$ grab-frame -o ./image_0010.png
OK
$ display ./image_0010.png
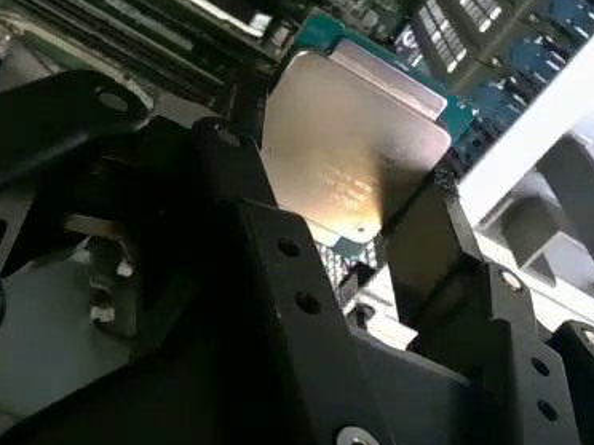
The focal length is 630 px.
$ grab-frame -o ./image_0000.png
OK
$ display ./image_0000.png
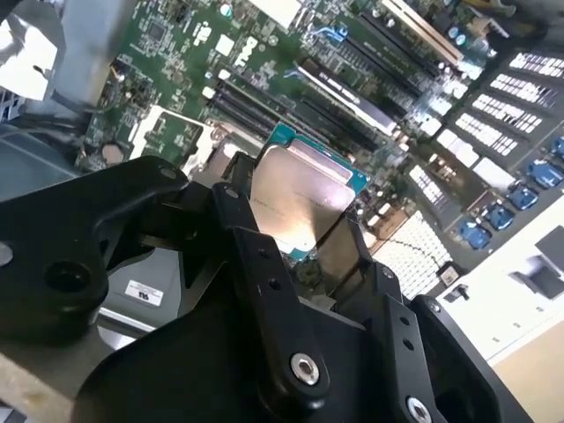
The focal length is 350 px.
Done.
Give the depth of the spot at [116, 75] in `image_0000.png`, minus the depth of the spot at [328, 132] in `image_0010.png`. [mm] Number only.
164

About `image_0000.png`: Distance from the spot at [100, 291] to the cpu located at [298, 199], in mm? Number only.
92

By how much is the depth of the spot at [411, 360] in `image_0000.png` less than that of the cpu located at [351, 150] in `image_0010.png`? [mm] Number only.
67

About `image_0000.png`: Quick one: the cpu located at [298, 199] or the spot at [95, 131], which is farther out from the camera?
spot at [95, 131]

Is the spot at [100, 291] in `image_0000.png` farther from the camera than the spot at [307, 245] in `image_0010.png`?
No.

